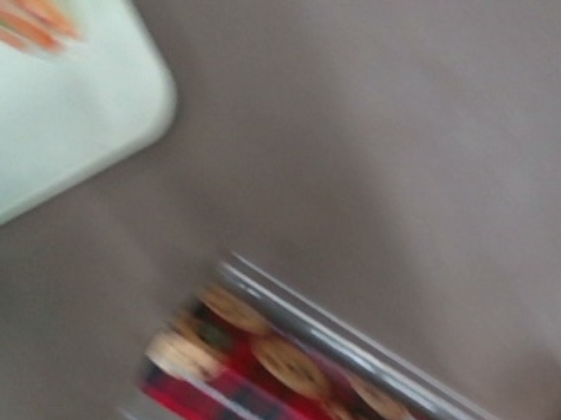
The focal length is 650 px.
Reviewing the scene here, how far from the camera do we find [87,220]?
44.9 cm

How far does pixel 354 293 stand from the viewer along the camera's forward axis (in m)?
0.43

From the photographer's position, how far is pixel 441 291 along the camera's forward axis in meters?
0.42

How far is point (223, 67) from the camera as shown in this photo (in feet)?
1.39

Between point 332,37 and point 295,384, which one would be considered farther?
point 332,37

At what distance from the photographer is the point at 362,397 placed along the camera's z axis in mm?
382

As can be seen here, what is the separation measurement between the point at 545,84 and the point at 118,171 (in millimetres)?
282

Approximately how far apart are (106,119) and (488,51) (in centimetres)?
24.7

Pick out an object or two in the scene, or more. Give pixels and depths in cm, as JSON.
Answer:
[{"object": "tray", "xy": [74, 107], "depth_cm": 43.7}, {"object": "red cookie box", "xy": [308, 417], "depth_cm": 32.9}]

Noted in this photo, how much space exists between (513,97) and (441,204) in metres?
0.08

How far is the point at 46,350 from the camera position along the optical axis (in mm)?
467

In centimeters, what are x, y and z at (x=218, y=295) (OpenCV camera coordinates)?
(-3.7, 5.3, 40.3)

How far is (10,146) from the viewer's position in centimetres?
44.7

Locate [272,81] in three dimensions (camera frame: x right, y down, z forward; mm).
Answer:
(-4, -82, 419)

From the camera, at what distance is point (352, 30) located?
408 millimetres

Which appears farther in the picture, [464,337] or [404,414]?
[464,337]

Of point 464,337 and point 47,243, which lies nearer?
point 464,337

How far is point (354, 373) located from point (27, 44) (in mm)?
296
